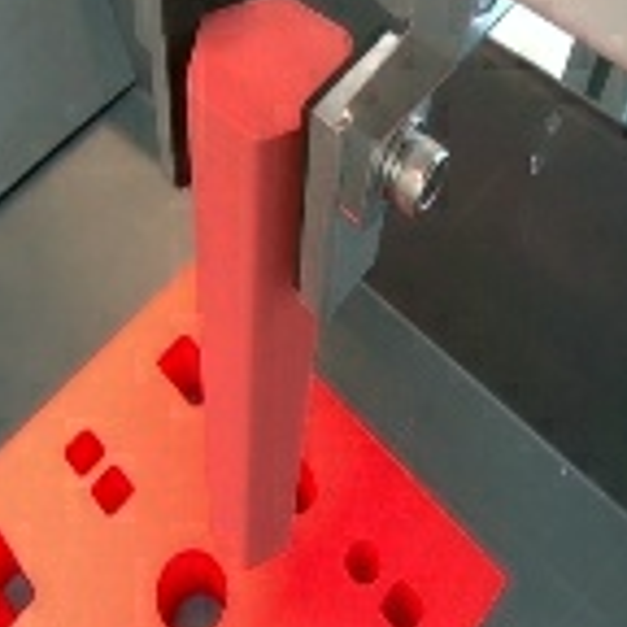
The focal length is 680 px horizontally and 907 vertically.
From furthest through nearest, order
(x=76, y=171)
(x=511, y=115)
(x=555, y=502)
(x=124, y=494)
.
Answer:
(x=76, y=171) > (x=555, y=502) > (x=124, y=494) > (x=511, y=115)

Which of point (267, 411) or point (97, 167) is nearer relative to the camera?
point (267, 411)

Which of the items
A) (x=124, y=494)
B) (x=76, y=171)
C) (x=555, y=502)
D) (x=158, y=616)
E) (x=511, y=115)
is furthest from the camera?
(x=76, y=171)

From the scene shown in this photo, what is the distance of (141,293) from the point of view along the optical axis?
47.6 cm

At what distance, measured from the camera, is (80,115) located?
0.54 m

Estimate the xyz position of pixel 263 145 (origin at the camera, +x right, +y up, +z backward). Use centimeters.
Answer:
(-0.9, 2.2, -11.7)

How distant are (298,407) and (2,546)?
0.25m

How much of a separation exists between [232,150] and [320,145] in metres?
0.02

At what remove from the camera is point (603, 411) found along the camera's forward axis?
1.326 feet

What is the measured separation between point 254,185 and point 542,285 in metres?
0.30

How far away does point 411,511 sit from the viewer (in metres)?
0.36

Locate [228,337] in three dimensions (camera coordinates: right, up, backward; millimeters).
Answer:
(-20, -4, -156)

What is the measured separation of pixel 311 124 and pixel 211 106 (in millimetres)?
19

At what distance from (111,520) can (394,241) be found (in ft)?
0.73

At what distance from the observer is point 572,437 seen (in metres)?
0.43

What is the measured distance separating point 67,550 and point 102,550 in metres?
0.02

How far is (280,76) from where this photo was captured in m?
0.12

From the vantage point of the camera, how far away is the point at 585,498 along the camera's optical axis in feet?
1.41

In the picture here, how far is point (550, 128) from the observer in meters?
0.34

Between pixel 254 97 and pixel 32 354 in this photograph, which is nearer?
pixel 254 97

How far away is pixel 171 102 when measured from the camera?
0.13 metres

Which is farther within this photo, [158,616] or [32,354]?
[32,354]

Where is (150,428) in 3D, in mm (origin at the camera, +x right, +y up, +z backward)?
(-92, -49, -372)
